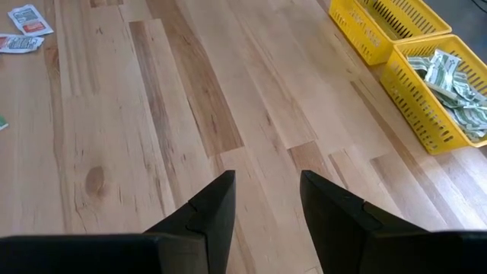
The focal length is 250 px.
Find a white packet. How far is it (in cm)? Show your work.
Location: (31, 23)
Edges: (21, 30), (40, 14)
Size in the image = √((40 - 21)² + (30 - 14)²) = 25 px
True size ≈ 3.3 cm
Distance from the camera = focal length × true size / size in the image = 250 × 3.3 / 25 = 33.0 cm
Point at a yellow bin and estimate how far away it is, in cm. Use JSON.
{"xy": [364, 21], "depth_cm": 34.3}
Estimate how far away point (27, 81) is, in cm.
27.8
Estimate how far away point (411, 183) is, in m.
0.28
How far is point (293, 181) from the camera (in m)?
0.27
